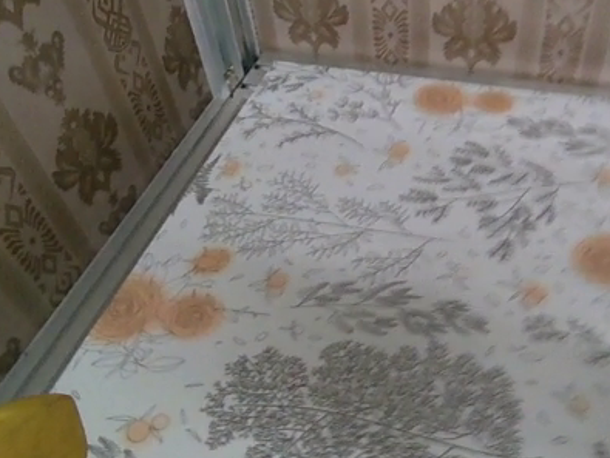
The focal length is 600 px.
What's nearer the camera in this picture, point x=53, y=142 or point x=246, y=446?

point x=246, y=446

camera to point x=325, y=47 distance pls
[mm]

about 534 mm

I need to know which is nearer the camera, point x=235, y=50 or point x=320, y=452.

point x=320, y=452

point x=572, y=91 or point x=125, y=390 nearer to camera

point x=125, y=390

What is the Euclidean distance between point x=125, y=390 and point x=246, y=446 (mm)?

about 74 mm

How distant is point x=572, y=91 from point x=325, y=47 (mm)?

about 217 mm

